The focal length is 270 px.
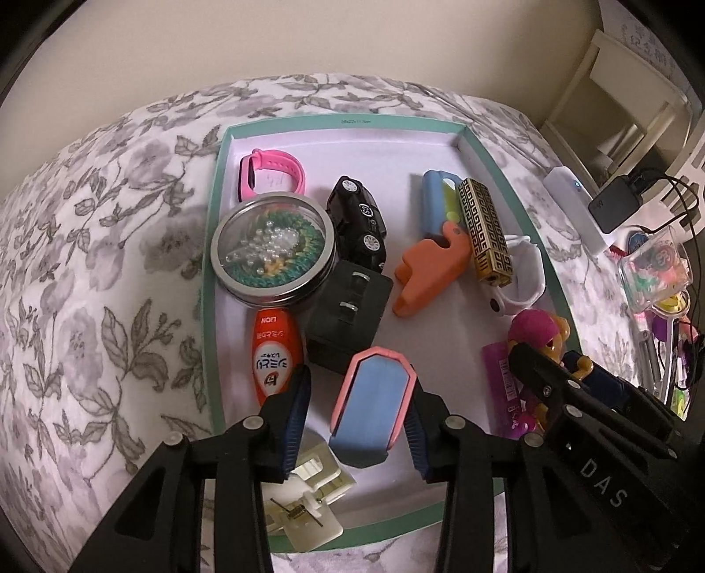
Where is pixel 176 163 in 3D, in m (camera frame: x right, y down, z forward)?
(-0.171, -0.136, 0.198)

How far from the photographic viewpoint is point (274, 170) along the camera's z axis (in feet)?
0.651

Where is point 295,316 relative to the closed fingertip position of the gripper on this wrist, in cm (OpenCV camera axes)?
(-3.0, -2.7, 1.5)

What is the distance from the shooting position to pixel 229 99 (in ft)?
0.808

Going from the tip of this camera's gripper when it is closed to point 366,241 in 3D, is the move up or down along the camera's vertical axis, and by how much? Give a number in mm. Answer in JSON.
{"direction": "up", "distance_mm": 67}

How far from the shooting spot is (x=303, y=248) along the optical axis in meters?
0.140

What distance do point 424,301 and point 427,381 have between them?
0.156ft

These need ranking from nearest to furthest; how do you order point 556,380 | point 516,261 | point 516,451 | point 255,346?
1. point 516,451
2. point 556,380
3. point 255,346
4. point 516,261

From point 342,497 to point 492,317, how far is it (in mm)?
151

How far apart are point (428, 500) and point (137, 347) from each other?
209 millimetres

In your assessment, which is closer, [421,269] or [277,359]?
[277,359]

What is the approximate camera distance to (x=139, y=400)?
0.127 metres

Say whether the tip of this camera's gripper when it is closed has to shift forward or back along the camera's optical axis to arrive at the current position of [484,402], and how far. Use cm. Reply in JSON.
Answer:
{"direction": "forward", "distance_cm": 1.9}

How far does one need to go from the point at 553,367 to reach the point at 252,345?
0.153m

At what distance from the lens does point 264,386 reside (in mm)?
124

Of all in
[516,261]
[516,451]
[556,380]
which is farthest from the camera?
[516,261]

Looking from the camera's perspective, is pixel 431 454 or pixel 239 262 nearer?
pixel 431 454

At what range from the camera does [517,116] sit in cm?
32.0

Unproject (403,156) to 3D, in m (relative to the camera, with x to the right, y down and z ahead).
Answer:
(0.048, -0.135, 0.220)

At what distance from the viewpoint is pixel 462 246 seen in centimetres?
16.2

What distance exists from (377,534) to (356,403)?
0.282ft

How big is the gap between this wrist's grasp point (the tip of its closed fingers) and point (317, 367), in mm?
25

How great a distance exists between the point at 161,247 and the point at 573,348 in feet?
1.036

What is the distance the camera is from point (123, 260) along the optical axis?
15.9cm

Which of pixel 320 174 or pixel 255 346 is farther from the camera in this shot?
pixel 320 174

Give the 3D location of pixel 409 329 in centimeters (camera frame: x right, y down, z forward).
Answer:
(3.5, 1.6, 16.2)

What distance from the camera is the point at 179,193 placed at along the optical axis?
0.186 meters
